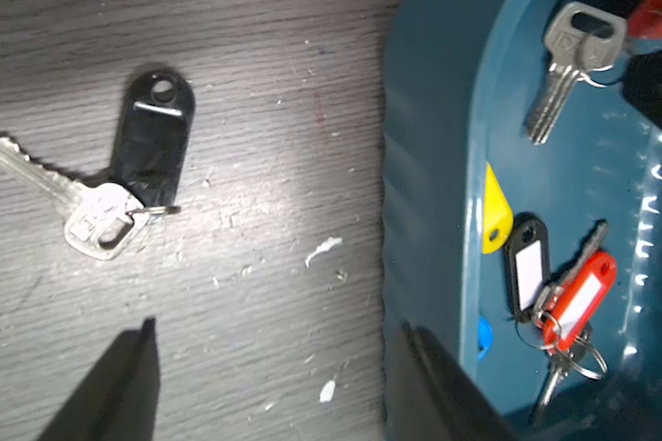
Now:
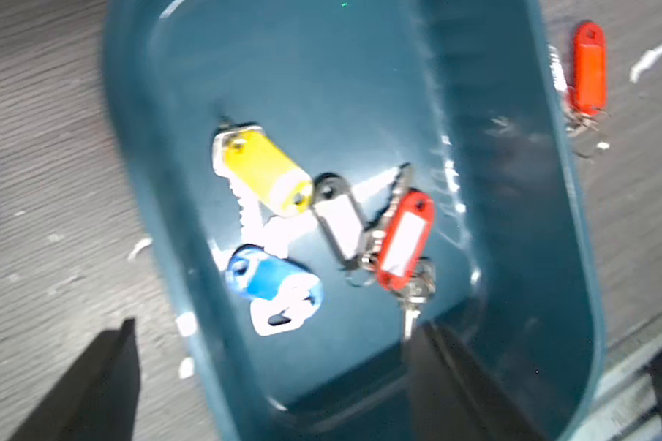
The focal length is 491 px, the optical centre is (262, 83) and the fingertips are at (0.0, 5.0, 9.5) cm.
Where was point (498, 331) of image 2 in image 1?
[644, 416]
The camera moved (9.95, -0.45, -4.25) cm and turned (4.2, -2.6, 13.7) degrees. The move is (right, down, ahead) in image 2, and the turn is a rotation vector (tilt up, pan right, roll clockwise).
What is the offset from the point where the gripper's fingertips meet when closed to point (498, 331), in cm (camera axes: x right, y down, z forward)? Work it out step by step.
Same point in image 1: (644, 416)
Lens distortion: small
Corrected for the turn = (644, 416) rotated by (-4.2, 2.6, -13.7) degrees = (781, 372)
Shift in x = 781 - 498 = 283 px
Pixels from centre = 781 - 262 = 519 px
Depth = (focal length × move right - pixels from centre × move ahead) / shift = (491 × 9.95 - 519 × (-4.25)) / 283 = (4885.45 - (-2205.75)) / 283 = 7091.2 / 283 = 25.1 cm
Right of the camera ≈ 12.1 cm
Down from the camera ≈ 11.9 cm
Offset = (right, down, depth) - fingertips = (12.1, 11.9, 25.1) - (0.0, 5.0, 9.5) = (12.1, 6.9, 15.6) cm
Between the fingers? no
